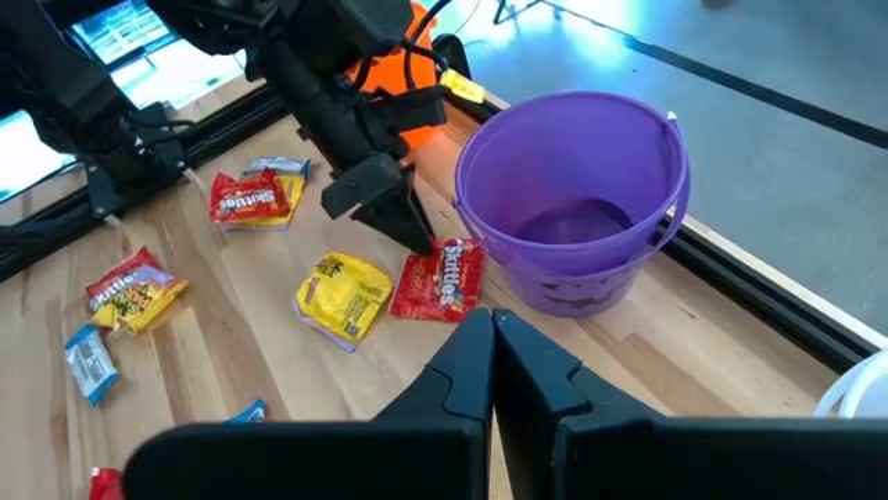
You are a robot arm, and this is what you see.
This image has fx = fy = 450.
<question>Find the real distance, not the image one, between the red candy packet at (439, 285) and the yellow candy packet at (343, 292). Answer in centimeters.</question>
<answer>8.4 centimetres</answer>
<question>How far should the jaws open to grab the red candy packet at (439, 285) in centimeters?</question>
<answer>7.3 centimetres</answer>
